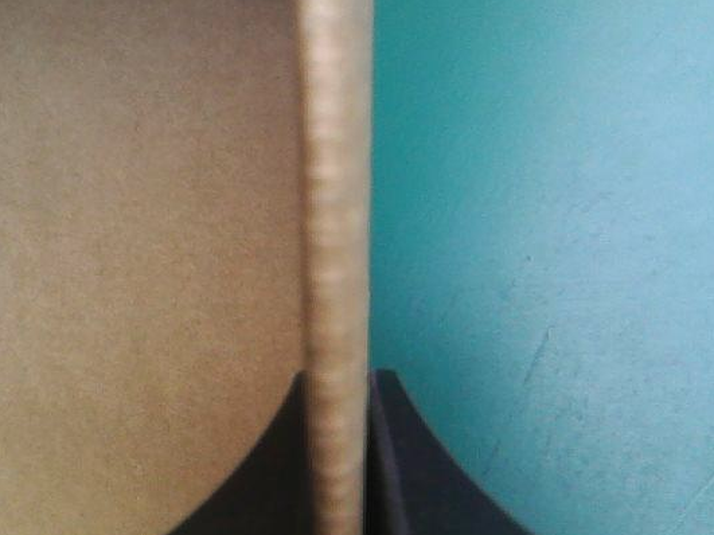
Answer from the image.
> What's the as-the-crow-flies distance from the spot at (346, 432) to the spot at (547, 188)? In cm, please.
27.4 cm
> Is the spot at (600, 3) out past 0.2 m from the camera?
yes
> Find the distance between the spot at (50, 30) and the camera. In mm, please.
175 mm
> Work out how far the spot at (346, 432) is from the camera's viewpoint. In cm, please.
9.2 cm
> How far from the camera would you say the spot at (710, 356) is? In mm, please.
297 mm
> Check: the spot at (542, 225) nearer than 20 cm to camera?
no
